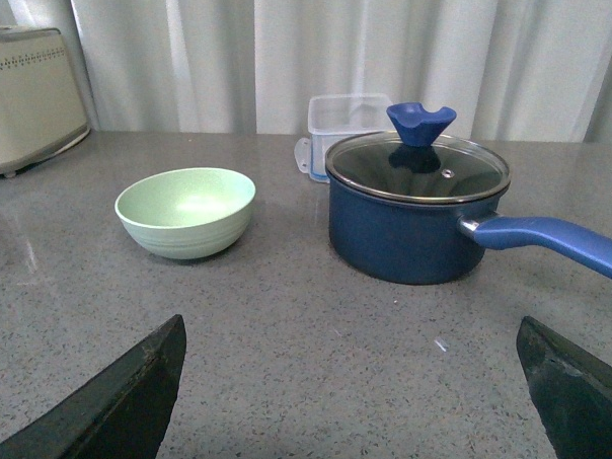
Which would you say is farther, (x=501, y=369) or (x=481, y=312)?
(x=481, y=312)

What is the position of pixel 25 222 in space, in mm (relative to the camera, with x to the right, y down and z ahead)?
(-329, -8, 474)

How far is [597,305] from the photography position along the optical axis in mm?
334

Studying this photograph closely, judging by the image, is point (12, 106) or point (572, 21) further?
point (572, 21)

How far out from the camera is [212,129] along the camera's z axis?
2.537 ft

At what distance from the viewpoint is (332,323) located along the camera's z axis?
1.048 feet

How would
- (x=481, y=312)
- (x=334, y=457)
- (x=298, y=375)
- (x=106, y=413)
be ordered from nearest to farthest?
1. (x=106, y=413)
2. (x=334, y=457)
3. (x=298, y=375)
4. (x=481, y=312)

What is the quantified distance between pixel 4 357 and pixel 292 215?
0.298 metres

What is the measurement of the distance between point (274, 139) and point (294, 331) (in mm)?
482

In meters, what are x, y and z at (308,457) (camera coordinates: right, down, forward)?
(0.001, 0.130, 0.226)

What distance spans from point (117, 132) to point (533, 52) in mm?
758

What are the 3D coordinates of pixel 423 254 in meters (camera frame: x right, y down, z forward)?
(0.099, 0.022, 0.341)

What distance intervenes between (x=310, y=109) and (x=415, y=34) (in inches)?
8.52

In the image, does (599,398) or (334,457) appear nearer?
(599,398)

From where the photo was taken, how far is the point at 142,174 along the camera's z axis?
0.597 meters

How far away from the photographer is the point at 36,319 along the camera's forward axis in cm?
32.9

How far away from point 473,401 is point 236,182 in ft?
0.998

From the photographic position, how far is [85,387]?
0.240 feet

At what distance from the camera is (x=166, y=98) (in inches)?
30.13

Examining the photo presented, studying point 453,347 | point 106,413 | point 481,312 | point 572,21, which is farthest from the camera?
point 572,21

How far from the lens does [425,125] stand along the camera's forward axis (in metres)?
0.340

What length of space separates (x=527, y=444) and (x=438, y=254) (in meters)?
0.153

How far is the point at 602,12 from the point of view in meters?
0.613
